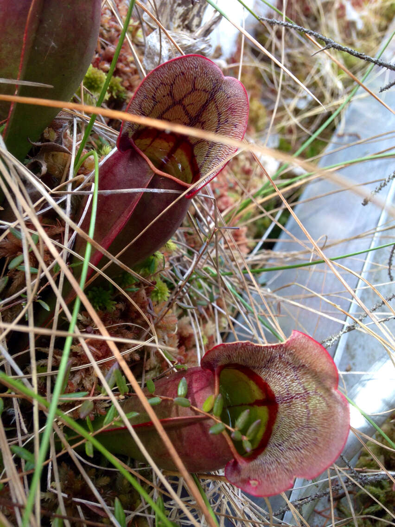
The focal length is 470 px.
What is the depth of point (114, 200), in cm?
17.0
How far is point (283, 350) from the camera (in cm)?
14.8
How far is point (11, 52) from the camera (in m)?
0.155
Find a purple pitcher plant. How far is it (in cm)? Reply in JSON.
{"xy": [245, 415], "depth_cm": 14.5}
